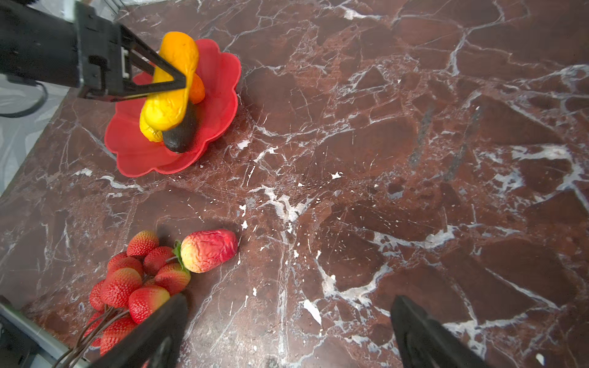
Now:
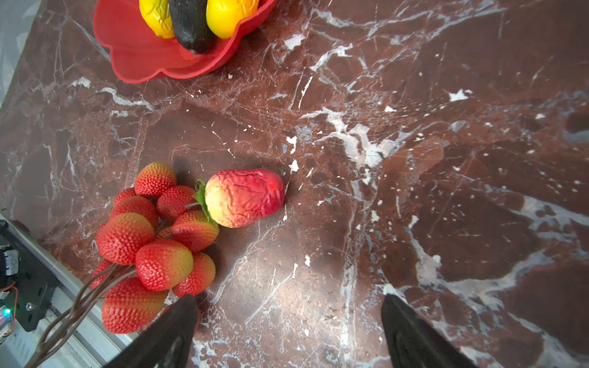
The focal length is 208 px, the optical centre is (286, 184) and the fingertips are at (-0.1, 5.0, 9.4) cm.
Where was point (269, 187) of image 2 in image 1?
[225, 241]
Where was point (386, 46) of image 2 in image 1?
[296, 147]
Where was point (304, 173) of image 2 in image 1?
[251, 229]
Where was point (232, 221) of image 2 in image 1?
[199, 266]
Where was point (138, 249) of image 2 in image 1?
[131, 293]
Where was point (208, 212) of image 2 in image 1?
[182, 262]
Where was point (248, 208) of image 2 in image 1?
[211, 257]
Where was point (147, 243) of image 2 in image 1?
[137, 288]
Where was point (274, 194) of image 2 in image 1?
[228, 245]
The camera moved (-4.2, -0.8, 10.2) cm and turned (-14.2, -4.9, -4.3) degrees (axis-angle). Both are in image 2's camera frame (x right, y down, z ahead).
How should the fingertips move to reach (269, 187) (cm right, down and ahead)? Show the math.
In image 1: (225, 241)
Lens distortion: small
Corrected for the turn = (225, 241) rotated by (14.2, 4.9, 4.3) degrees = (244, 184)
Shift in x = 244 − 269 = -25 px
Pixels from centre = 244 − 286 = -42 px
Depth = (focal length × move right − pixels from centre × move ahead) ÷ shift = (208 × (-4.2) − (-42) × 10.2) ÷ (-25) = (-873.6 − (-428.4)) ÷ (-25) = -445.2 ÷ (-25) = 17.8 cm
Right of the camera = (x − centre x) × depth ÷ focal length = (269 − 286) × 17.8 ÷ 208 = -1.5 cm
Down from the camera = (y − centre y) × depth ÷ focal length = (187 − 184) × 17.8 ÷ 208 = 0.3 cm
Offset = (right, down, depth) − fingertips = (-1.5, 0.3, 17.8) − (-0.1, 5.0, 9.4) = (-1.4, -4.7, 8.4) cm
Is that point where the fingertips would close? no
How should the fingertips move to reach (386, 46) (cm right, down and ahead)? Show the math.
In image 1: (296, 147)
Lens distortion: small
Corrected for the turn = (296, 147) rotated by (14.2, 4.9, 4.3) degrees = (321, 91)
Shift in x = 321 − 386 = -65 px
Pixels from centre = 321 − 286 = 35 px
Depth = (focal length × move right − pixels from centre × move ahead) ÷ shift = (208 × (-4.2) − 35 × 10.2) ÷ (-65) = (-873.6 − 357) ÷ (-65) = -1230.6 ÷ (-65) = 18.9 cm
Right of the camera ≈ 9.0 cm
Down from the camera ≈ -11.8 cm
Offset = (right, down, depth) − fingertips = (9.0, -11.8, 18.9) − (-0.1, 5.0, 9.4) = (9.1, -16.8, 9.5) cm
Is that point where the fingertips would close? no
